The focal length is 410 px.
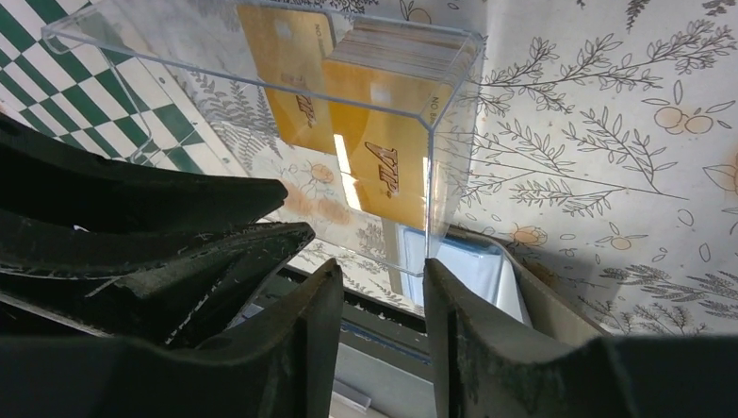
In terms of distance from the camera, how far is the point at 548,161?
19.0 centimetres

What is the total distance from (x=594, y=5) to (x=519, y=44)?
29 millimetres

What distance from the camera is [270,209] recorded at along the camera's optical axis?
21.6cm

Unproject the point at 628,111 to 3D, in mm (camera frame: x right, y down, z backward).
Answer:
(102, -38, -156)

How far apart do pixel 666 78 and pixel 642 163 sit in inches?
1.56

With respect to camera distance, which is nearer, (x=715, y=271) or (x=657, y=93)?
(x=657, y=93)

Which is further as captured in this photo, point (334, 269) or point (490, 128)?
point (490, 128)

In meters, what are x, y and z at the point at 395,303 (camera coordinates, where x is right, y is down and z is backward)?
(0.025, 0.088, -0.378)

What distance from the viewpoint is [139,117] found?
0.341 m

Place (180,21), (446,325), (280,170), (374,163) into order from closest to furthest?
(446,325)
(374,163)
(180,21)
(280,170)

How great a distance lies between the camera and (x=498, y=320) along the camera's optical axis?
8.7cm

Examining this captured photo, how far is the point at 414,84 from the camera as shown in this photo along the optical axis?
0.486 ft

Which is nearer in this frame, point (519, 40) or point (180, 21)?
point (519, 40)

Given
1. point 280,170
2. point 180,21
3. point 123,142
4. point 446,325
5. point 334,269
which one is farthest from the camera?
point 123,142

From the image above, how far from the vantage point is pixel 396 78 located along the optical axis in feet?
0.499

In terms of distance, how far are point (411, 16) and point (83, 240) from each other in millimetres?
147

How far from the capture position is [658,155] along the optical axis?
163 millimetres

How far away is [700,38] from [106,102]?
1.306 ft

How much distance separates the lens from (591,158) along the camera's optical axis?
178mm

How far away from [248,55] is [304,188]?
0.105 meters

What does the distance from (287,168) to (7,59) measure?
0.296 m

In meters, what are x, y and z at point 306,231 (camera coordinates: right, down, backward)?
(-0.030, 0.011, -0.196)

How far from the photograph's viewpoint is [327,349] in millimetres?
104
